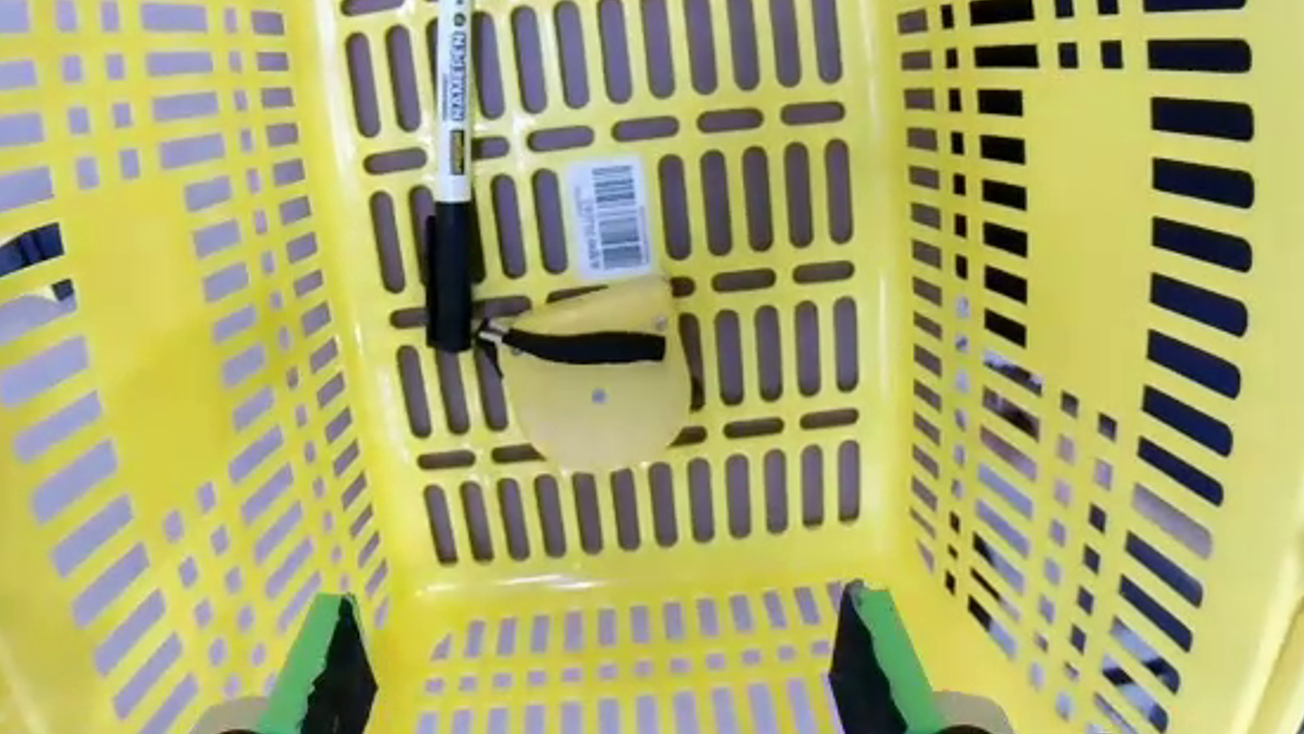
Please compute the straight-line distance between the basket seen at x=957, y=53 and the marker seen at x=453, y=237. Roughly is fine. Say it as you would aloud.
Sixteen centimetres.
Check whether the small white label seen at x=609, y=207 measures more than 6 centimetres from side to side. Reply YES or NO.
NO.
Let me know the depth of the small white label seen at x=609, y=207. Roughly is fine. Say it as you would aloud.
Twenty-eight centimetres.
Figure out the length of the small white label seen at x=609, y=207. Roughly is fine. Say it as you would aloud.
Four centimetres.
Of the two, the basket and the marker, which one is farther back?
The marker.
